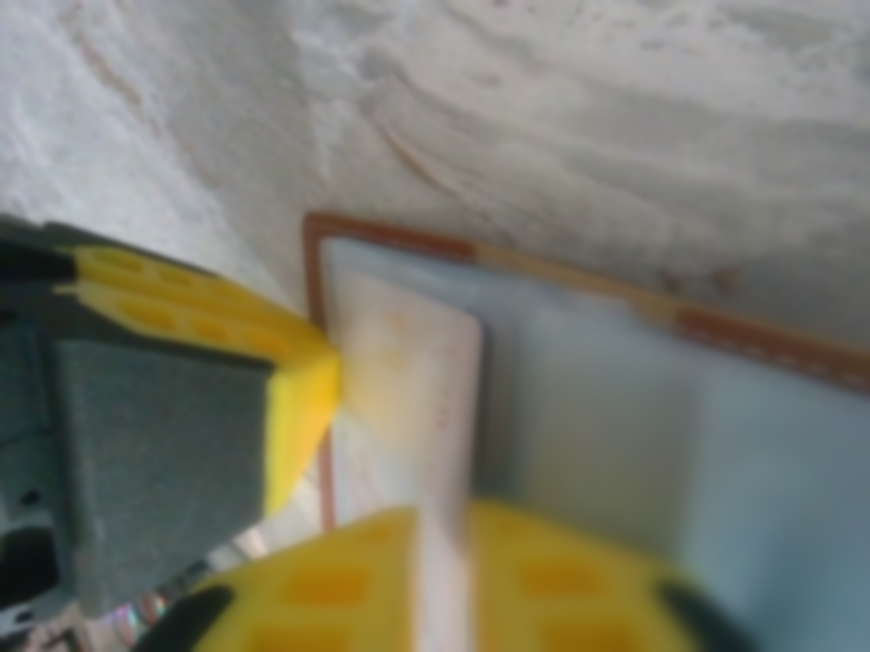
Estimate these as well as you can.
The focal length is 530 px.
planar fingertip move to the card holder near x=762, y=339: 1.7 in to the right, 1.5 in up
